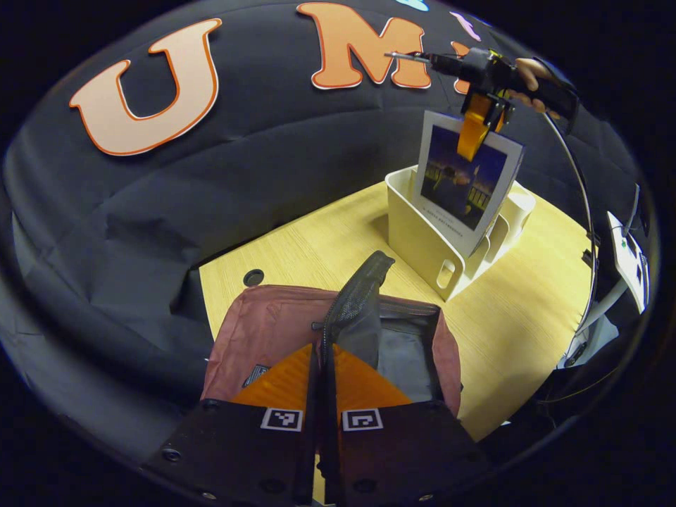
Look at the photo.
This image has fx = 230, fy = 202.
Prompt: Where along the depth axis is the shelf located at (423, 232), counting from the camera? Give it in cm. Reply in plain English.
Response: Maybe 39.6 centimetres.

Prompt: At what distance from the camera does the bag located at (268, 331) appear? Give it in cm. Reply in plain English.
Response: It's 33.9 centimetres away.

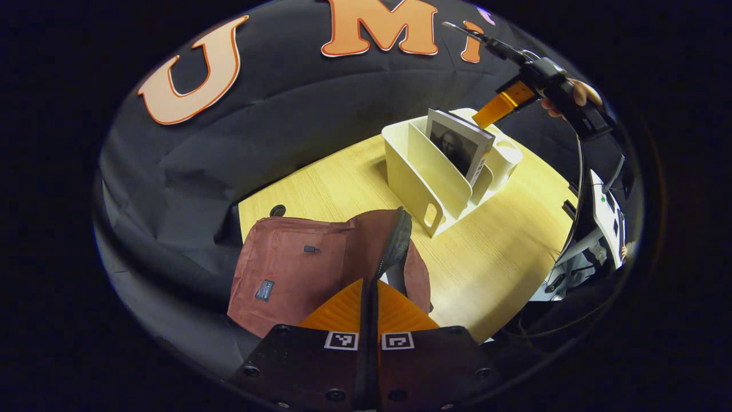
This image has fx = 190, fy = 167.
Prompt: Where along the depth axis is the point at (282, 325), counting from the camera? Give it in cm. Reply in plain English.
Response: Maybe 6.7 centimetres.

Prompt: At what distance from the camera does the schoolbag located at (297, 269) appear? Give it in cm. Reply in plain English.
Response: It's 33.6 centimetres away.

